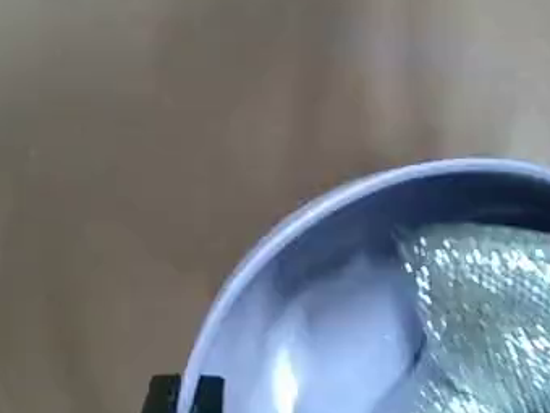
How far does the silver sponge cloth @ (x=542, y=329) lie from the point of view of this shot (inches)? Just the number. 6.3
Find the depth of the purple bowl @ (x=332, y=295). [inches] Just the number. 6.7
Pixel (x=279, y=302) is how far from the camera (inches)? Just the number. 6.4
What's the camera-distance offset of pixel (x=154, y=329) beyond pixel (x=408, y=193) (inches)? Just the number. 1.6
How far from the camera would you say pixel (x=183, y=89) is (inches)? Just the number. 7.3
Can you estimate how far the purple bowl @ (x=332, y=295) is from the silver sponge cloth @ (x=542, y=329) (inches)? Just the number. 2.0
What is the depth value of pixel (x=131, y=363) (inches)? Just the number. 7.7
